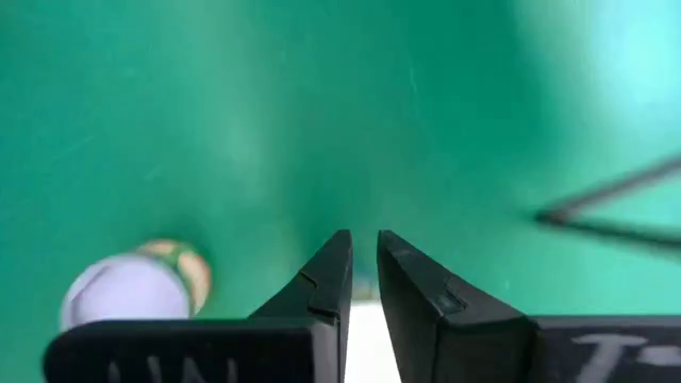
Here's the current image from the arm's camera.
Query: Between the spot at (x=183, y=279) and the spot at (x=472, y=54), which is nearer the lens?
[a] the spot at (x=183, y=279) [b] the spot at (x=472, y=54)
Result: [a]
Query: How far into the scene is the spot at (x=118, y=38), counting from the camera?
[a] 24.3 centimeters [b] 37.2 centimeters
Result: [a]
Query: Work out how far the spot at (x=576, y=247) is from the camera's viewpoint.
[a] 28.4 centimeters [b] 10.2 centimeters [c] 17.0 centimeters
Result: [a]
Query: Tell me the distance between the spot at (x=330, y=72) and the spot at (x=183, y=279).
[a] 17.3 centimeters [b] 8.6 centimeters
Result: [a]
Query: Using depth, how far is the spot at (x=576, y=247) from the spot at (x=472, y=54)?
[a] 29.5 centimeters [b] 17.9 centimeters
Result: [b]
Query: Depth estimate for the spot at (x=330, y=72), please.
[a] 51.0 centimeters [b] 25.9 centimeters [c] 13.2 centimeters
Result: [b]
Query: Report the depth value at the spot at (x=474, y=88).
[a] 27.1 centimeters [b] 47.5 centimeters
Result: [a]
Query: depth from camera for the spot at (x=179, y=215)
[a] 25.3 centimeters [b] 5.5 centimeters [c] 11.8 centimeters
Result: [a]
